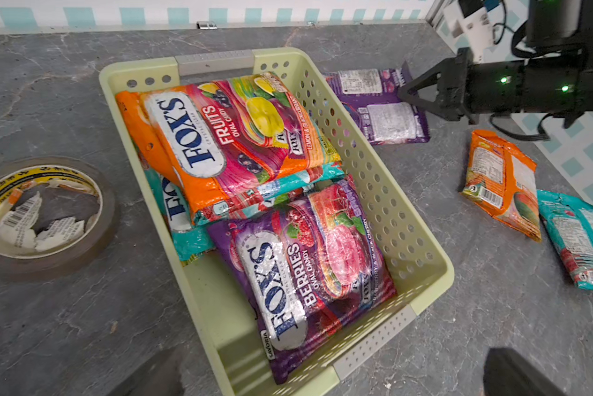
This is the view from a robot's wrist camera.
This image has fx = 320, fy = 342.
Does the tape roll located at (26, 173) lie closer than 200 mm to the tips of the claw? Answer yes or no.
no
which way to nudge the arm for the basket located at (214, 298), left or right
left
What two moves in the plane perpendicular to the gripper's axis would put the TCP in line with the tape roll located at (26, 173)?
258 mm left / 21 mm down
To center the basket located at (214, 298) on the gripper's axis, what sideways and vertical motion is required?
103 mm left / 119 mm down
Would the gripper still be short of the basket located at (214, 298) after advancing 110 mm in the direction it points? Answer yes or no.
yes
